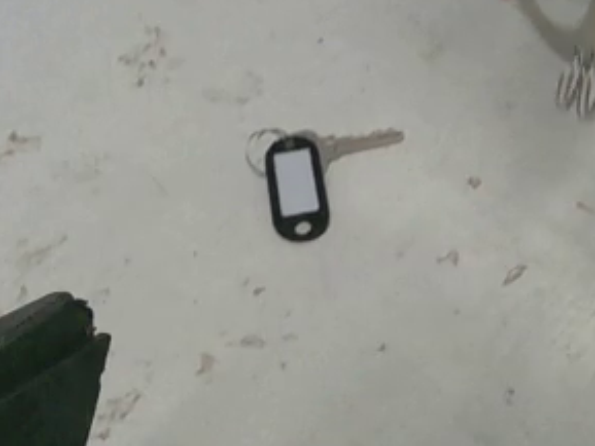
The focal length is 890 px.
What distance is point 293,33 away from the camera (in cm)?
40.6

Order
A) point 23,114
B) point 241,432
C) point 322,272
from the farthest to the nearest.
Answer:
point 23,114
point 322,272
point 241,432

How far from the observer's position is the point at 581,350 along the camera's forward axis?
0.298 metres

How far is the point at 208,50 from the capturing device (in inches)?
15.94

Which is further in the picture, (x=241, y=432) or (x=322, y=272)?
(x=322, y=272)

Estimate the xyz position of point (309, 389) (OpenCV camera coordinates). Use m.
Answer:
(0.005, 0.056, 0.301)

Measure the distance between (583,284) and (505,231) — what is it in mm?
36

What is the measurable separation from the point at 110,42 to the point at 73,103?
3.9 cm

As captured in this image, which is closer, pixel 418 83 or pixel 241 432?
pixel 241 432

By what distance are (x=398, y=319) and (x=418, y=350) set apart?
14 mm

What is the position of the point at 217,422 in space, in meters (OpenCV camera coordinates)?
(-0.025, 0.065, 0.297)

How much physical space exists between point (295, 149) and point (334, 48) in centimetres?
6.4

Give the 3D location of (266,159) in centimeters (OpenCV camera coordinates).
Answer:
(-1.1, -2.5, 35.7)

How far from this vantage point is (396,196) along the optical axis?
34.5cm

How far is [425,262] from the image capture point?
12.82 inches

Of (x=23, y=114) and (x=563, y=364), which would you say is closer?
(x=563, y=364)

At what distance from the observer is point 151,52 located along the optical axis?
0.407 metres

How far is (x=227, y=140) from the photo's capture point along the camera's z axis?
37.1 cm

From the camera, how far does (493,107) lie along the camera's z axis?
14.46 inches

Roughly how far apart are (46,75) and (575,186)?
23.4cm

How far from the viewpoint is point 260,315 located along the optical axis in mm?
319

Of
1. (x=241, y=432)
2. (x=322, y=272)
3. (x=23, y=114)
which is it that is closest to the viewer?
(x=241, y=432)

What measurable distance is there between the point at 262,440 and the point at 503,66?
7.61 inches
